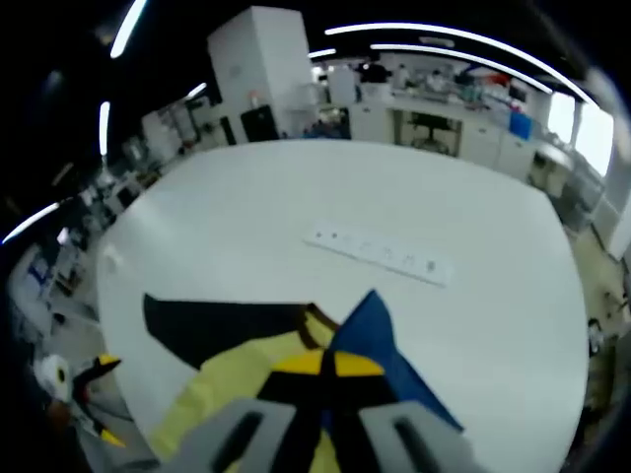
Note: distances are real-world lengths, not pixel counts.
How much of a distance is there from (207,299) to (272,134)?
7.917ft

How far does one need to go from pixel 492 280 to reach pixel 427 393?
0.248 meters

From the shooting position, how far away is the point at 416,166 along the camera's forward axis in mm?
613

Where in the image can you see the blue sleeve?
(381, 340)

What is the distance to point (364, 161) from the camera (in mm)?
670

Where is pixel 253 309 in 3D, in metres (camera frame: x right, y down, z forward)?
(-0.122, 0.098, 0.338)

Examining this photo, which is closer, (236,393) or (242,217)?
(236,393)

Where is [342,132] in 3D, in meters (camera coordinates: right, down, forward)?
(0.220, -1.416, 2.117)

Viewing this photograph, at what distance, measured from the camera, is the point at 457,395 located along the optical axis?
0.629ft

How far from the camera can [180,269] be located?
44.2cm

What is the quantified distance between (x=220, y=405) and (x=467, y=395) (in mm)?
365

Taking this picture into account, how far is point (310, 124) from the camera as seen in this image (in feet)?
8.361

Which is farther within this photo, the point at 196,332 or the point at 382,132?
the point at 382,132

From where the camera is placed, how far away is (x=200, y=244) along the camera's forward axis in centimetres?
49.3

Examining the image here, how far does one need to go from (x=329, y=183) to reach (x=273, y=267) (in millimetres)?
321

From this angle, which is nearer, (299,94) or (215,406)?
(215,406)

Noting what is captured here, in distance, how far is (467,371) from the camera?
8.32 inches

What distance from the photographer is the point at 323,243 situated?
424 mm
